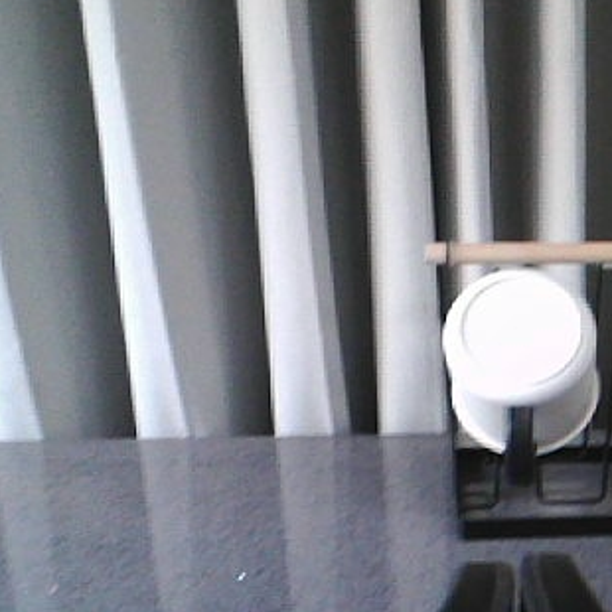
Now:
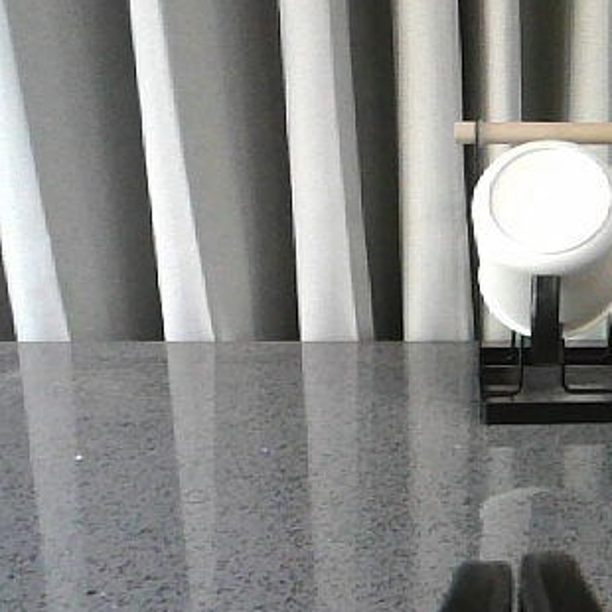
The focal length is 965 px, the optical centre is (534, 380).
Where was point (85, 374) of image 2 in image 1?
[58, 482]
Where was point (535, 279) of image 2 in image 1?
[509, 410]
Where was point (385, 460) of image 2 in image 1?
[364, 588]
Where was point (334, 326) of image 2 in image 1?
[309, 420]
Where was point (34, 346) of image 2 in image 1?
[5, 448]
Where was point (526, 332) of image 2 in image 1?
[501, 452]
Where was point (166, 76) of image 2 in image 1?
[141, 181]
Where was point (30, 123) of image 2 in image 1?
[2, 227]
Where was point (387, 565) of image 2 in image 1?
out of view
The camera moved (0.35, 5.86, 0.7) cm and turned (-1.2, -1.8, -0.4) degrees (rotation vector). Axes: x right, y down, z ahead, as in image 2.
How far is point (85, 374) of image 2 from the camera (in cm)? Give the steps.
Match in image 1: (58, 482)
Lens distortion: small
Without the rotation = (58, 482) rotated by (1.2, 1.8, 0.4) degrees = (95, 457)
Disparity in y = 457 - 374 = 83 px
Pixels from centre = 457 - 380 = 77 px
Depth = (focal length * move down - pixels from centre * move ahead) / disparity = (965 * 5.86 - 77 * 0.7) / 83 = (5654.9 - 53.9) / 83 = 5601 / 83 = 67.5 cm
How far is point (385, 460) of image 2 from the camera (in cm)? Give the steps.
Match in image 1: (364, 588)
Lens distortion: small
Without the rotation = (364, 588) rotated by (1.2, 1.8, 0.4) degrees = (394, 565)
Disparity in y = 565 - 460 = 105 px
Pixels from centre = 565 - 380 = 185 px
Depth = (focal length * move down - pixels from centre * move ahead) / disparity = (965 * 5.86 - 185 * 0.7) / 105 = (5654.9 - 129.5) / 105 = 5525.4 / 105 = 52.6 cm
